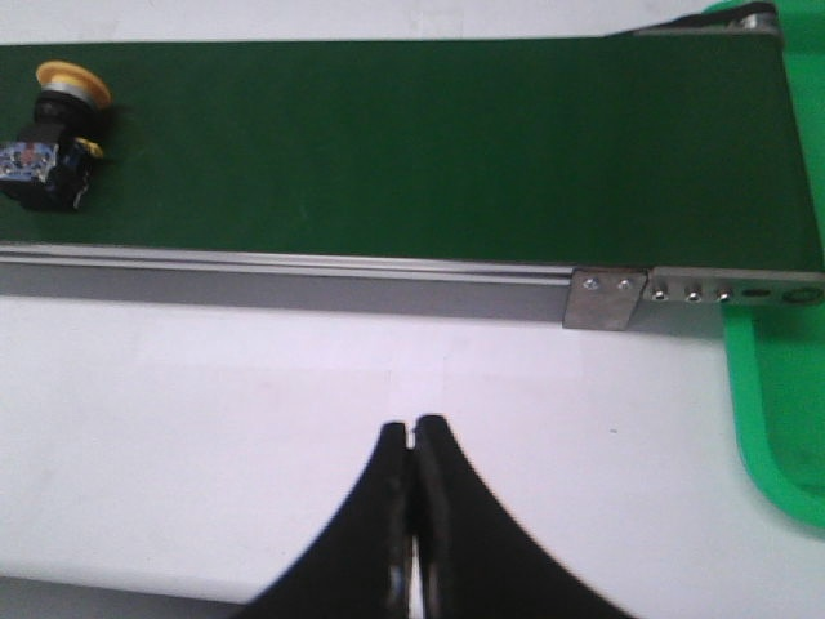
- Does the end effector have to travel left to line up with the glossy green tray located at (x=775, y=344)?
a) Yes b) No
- b)
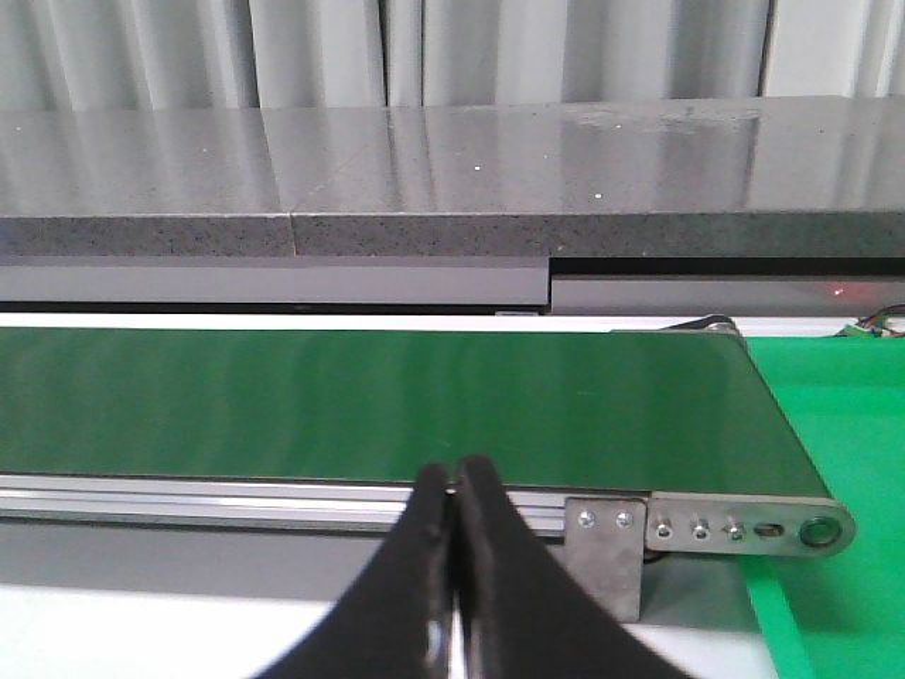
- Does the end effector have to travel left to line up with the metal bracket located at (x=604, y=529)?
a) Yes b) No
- b)
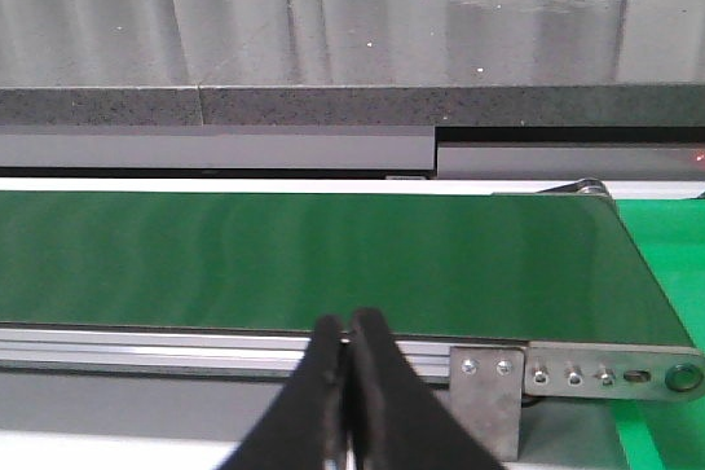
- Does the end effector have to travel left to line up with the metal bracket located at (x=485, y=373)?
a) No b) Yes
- a)
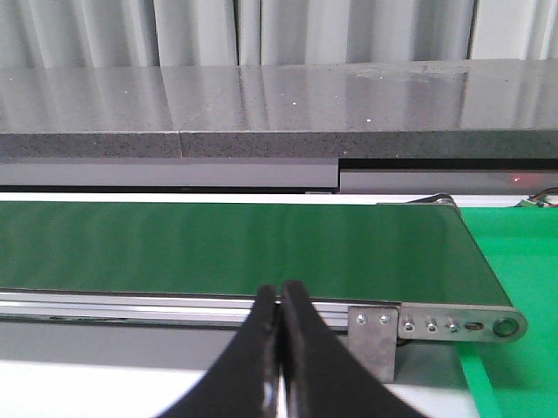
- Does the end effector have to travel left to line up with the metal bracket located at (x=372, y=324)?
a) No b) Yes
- a)
